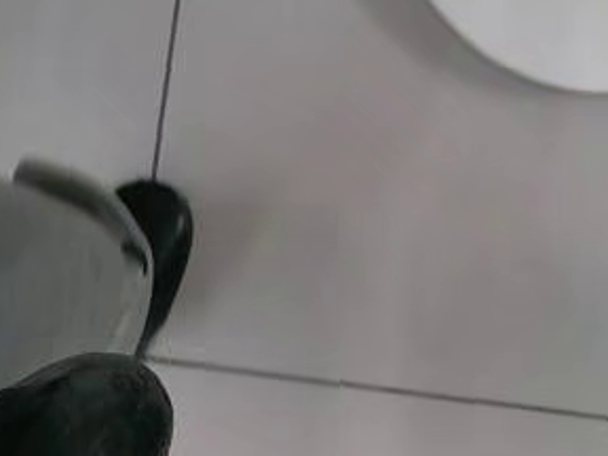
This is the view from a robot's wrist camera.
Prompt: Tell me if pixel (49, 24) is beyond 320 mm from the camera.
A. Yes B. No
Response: A. Yes

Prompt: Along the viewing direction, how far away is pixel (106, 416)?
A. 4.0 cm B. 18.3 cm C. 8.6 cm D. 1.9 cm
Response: C. 8.6 cm

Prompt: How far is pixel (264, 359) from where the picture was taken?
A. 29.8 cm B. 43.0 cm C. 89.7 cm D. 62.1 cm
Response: D. 62.1 cm

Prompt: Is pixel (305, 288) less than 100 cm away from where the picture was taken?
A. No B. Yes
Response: B. Yes

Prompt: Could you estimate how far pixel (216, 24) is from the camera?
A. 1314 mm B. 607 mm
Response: B. 607 mm

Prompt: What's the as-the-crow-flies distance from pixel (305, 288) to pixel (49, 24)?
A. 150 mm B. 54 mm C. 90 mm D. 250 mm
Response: D. 250 mm

